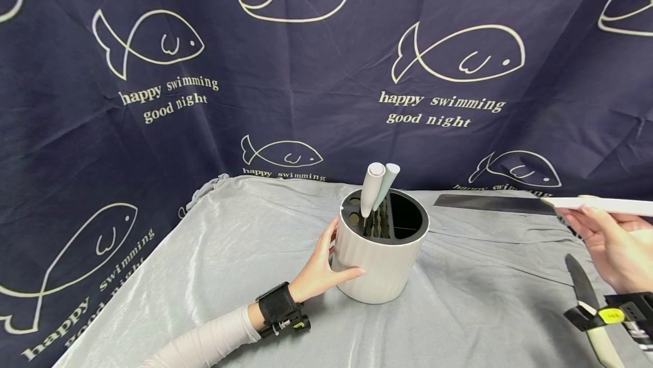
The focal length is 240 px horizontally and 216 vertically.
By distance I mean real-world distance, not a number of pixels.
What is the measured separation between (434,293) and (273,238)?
1.242ft

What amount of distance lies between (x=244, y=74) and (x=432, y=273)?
2.099 ft

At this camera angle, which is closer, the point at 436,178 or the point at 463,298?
the point at 463,298

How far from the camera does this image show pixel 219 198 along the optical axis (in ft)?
2.277

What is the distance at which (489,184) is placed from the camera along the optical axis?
68.6 centimetres

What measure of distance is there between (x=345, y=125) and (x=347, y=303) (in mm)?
426

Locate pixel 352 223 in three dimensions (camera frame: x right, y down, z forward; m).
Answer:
(0.036, 0.069, 0.373)

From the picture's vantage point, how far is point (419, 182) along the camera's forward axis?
27.43 inches

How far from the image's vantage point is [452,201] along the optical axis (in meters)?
0.414

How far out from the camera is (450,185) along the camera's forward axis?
697 millimetres

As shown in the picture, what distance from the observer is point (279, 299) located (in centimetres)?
36.3

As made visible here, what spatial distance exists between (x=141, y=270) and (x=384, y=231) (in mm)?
518

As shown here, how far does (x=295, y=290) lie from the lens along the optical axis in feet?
1.221

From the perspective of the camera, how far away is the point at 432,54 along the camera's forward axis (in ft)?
1.510

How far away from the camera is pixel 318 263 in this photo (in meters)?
0.396

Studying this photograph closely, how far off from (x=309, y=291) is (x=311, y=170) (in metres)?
0.400

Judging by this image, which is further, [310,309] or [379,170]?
[310,309]

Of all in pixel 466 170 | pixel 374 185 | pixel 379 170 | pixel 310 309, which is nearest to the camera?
pixel 379 170

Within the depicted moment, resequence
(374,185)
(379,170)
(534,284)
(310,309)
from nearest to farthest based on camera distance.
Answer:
(379,170) → (374,185) → (310,309) → (534,284)

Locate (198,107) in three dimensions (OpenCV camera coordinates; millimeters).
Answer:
(-344, -221, 621)

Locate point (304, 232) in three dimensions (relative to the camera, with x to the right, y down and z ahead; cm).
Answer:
(-6.5, 13.9, 60.7)

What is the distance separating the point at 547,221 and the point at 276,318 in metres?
0.723

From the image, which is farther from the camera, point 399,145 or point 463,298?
point 399,145
